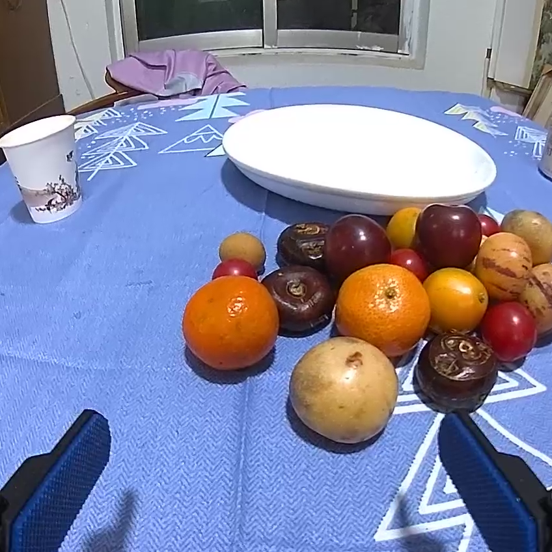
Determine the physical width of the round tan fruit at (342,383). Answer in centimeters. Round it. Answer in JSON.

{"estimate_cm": 4}

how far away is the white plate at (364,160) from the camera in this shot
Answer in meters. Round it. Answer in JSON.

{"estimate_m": 0.38}

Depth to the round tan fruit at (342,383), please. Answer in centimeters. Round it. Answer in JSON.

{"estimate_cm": 15}

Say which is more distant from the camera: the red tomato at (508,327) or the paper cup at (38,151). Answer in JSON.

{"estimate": "paper cup"}

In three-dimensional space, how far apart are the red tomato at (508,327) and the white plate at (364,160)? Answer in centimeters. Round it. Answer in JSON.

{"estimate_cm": 25}

